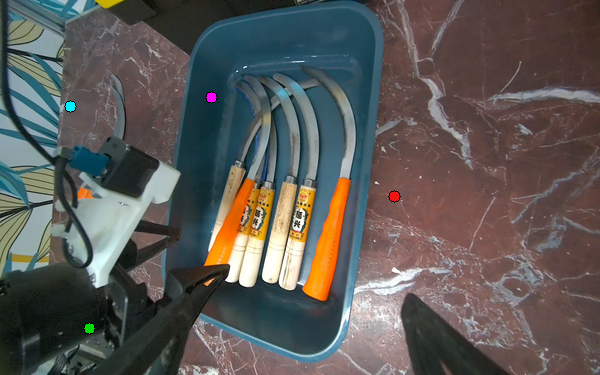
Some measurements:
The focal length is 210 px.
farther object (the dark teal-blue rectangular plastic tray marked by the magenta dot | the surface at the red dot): the dark teal-blue rectangular plastic tray marked by the magenta dot
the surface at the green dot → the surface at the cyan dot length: 60.6 centimeters
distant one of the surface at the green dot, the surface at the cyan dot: the surface at the cyan dot
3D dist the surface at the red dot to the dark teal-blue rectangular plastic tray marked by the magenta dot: 29.1 centimeters
